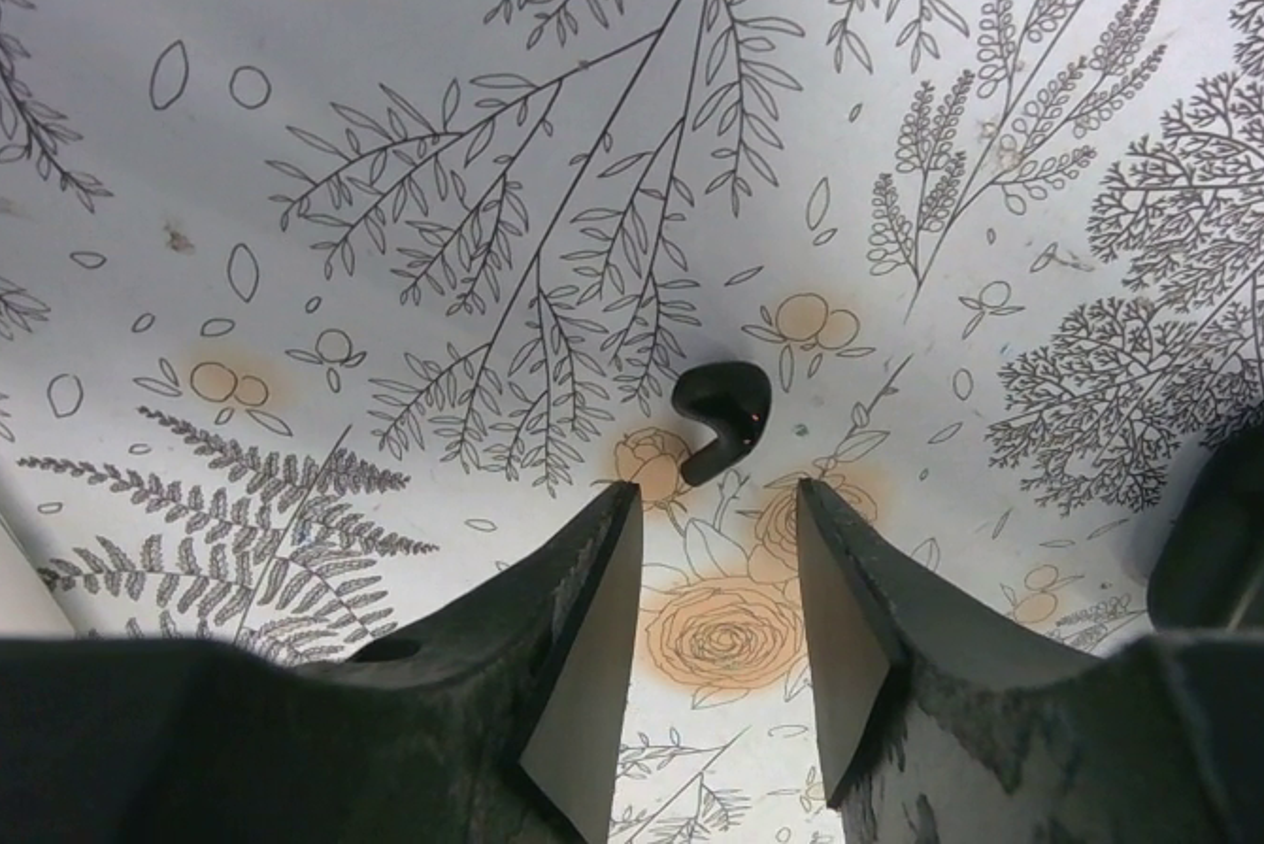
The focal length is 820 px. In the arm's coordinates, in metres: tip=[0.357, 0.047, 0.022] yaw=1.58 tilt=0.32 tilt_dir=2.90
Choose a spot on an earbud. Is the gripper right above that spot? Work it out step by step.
Earbud: at (723, 389)
Spot straight below the gripper: (714, 462)
Error right in the picture ~ 0.002 m
Error up in the picture ~ 0.017 m
Picture right, in the arm's axes = (cos(yaw), sin(yaw)) = (cos(1.58), sin(1.58)) = (-0.009, 1.000)
Picture up, in the arm's axes = (-sin(yaw), cos(yaw)) = (-1.000, -0.009)
Move = error right * picture right + error up * picture up = 0.002 * (-0.009, 1.000) + 0.017 * (-1.000, -0.009) = (-0.017, 0.002) m
Target = tip + move = (0.357, 0.047) + (-0.017, 0.002) = (0.340, 0.049) m
Length of the move = sqrt((-0.017)**2 + 0.002**2) = 0.017 m
Lined up (within 0.02 m)? 0.017 < 0.02, so yes
